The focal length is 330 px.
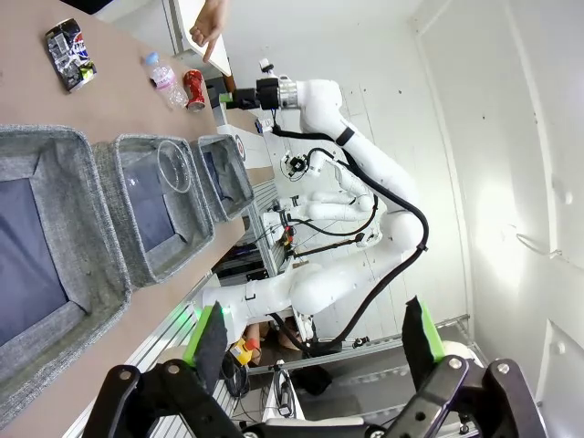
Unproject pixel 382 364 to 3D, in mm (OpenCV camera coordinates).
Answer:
(971, 1574, 3384)

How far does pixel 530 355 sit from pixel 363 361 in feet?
6.162

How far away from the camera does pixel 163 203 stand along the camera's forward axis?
0.644m

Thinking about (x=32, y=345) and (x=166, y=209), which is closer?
(x=32, y=345)

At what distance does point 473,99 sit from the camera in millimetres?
2468

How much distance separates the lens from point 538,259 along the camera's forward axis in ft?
6.825

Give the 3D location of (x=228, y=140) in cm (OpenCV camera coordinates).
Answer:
(-20.5, -25.2, 98.2)

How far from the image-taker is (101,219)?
0.344m

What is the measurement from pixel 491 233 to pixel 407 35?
7.509 feet

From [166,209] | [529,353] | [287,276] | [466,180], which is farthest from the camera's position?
[466,180]

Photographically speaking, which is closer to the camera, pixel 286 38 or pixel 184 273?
pixel 184 273

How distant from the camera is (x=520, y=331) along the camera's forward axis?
2482 millimetres

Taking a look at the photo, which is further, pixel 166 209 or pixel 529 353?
pixel 529 353

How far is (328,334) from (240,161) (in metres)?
3.347

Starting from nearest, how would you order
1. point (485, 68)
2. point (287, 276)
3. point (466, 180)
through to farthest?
1. point (287, 276)
2. point (485, 68)
3. point (466, 180)

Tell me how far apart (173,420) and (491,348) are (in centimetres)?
369.1

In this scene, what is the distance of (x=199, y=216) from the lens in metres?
0.685

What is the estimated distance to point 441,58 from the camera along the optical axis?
275.0cm

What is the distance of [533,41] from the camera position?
4.781 ft

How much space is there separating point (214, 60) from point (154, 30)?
2.808 feet

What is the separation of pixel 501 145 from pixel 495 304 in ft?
5.500

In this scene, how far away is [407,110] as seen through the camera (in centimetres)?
332.2

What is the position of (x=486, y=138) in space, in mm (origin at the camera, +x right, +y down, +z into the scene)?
(1645, -731, 2463)
